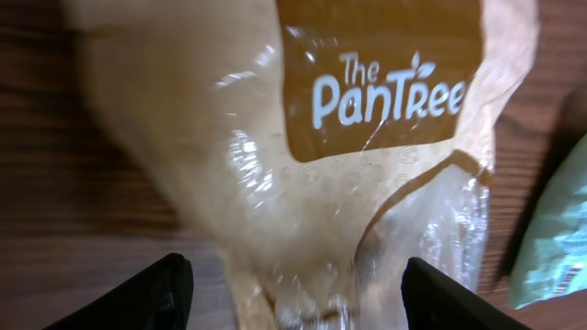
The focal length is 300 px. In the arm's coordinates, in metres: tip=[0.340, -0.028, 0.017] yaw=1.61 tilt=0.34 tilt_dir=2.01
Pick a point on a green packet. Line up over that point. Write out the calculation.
Green packet: pixel (548, 274)
Spot straight below the gripper: (273, 234)
Offset right in the picture ≈ 0.153 m
Offset up in the picture ≈ -0.045 m
Picture right, in the arm's axes = (cos(yaw), sin(yaw)) = (cos(1.61), sin(1.61)) = (-0.039, 0.999)
Picture up, in the arm's axes = (-sin(yaw), cos(yaw)) = (-0.999, -0.039)
Move = offset right × picture right + offset up × picture up = 0.153 × (-0.039, 0.999) + (-0.045) × (-0.999, -0.039) = (0.039, 0.155) m
New position = tip + move = (0.340, -0.028) + (0.039, 0.155) = (0.379, 0.127) m
Distance to move = √(0.039² + 0.155²) = 0.160 m
Already lined up (within 0.02 m)? 0.160 ≥ 0.02, so no
